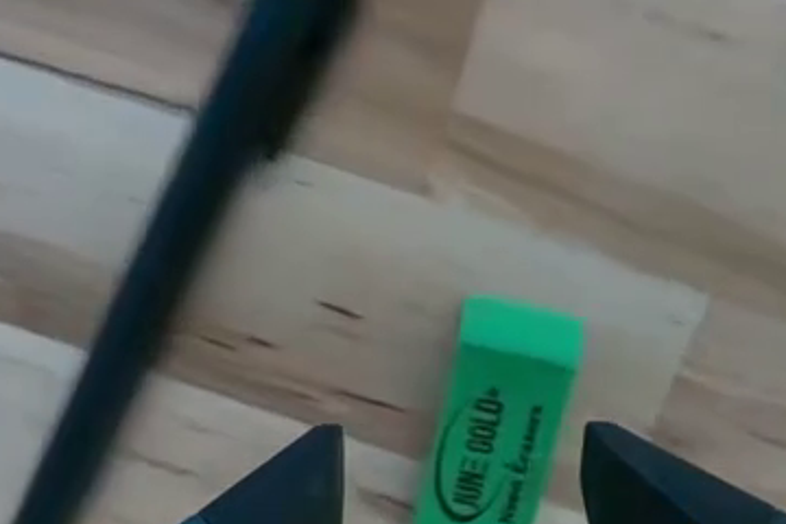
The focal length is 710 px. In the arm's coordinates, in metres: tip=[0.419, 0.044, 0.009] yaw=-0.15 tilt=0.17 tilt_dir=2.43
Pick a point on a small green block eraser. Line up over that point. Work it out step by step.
Small green block eraser: at (498, 472)
Spot straight below the gripper: (474, 433)
Gap right in the image ≈ 0.005 m
Gap up in the image ≈ -0.007 m
Image right, in the arm's axes = (cos(yaw), sin(yaw)) = (cos(-0.15), sin(-0.15)) = (0.989, -0.149)
Image up, in the arm's axes = (-sin(yaw), cos(yaw)) = (0.149, 0.989)
Move = gap right * image right + gap up * image up = 0.005 * (0.989, -0.149) + (-0.007) * (0.149, 0.989) = (0.004, -0.008) m
Goal = tip + move = (0.419, 0.044) + (0.004, -0.008) = (0.423, 0.036) m
Length of the move = sqrt(0.004^2 + (-0.008)^2) = 0.009 m
Lined up already (within 0.02 m)? 0.009 < 0.02, so yes
